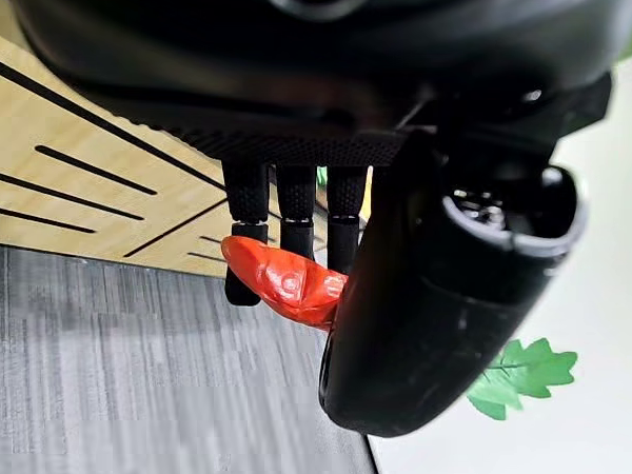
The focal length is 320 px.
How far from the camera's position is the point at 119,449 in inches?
28.01

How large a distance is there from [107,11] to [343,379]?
0.079 metres

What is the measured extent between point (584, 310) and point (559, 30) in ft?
5.523

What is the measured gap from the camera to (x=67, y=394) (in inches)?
26.61

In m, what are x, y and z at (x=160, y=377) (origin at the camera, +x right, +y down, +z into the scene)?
(-0.419, 0.381, 0.871)

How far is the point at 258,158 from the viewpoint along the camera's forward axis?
10.0cm

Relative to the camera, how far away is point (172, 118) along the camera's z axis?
0.221ft

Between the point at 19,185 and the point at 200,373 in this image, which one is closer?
the point at 19,185

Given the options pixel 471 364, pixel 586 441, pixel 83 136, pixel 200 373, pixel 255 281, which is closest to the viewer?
pixel 471 364

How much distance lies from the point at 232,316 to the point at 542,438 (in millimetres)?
1443

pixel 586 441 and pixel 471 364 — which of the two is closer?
pixel 471 364

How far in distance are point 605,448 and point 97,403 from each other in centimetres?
180.0

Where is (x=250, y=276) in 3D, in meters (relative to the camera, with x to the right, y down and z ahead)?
(-0.025, 0.015, 0.123)

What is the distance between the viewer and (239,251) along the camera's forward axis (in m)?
0.124

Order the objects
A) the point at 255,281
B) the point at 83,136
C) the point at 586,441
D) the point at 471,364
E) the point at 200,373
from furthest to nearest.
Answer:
the point at 586,441 → the point at 200,373 → the point at 83,136 → the point at 255,281 → the point at 471,364

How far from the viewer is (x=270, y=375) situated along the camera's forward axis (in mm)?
1278

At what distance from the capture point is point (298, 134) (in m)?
0.068

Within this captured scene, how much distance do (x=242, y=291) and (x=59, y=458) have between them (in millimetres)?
769

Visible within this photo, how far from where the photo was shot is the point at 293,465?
1.177 m

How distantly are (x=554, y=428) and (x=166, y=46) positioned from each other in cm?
184.5

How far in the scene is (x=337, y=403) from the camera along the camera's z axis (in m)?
0.076

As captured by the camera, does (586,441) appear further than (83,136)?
Yes

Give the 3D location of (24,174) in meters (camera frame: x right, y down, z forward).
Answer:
(-0.422, -0.090, 0.482)
